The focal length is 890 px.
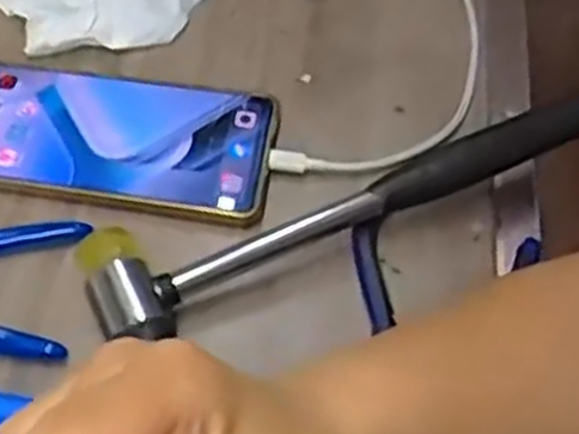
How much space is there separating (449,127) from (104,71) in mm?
180

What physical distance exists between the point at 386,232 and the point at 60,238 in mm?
151

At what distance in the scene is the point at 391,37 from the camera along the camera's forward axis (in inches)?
19.50

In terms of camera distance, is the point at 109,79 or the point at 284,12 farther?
the point at 284,12

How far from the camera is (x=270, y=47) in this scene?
1.581ft

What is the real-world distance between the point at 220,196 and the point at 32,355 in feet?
0.366

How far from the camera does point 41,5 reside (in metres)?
0.481

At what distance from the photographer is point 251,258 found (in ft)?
1.261

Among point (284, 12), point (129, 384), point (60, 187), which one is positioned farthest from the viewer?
point (284, 12)

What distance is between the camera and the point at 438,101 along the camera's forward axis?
46.0 centimetres

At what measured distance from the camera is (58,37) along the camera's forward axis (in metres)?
0.466

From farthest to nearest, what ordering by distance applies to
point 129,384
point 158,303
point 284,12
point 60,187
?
point 284,12
point 60,187
point 158,303
point 129,384

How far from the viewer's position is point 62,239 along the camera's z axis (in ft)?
1.316

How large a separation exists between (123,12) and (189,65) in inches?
2.05

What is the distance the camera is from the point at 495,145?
16.49 inches

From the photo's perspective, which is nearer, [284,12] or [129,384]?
[129,384]

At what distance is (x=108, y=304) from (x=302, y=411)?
0.144 meters

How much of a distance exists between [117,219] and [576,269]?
0.662ft

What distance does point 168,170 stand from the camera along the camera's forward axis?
425 millimetres

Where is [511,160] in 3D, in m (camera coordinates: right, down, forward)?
(0.101, -0.026, 0.422)

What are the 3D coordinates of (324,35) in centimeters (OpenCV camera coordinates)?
(1.9, -10.2, 49.7)

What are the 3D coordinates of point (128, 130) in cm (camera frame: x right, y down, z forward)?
(-8.0, -4.3, 43.5)
